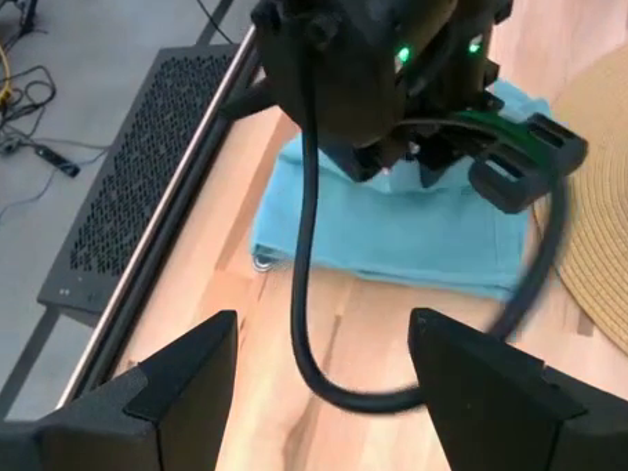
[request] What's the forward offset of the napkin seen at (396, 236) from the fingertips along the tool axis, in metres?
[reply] about 0.270 metres
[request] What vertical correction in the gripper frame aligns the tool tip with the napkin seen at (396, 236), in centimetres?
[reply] down: 6.2 centimetres
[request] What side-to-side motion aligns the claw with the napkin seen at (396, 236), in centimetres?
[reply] right: 8.2 centimetres
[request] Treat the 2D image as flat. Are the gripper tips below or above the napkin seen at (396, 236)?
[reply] below
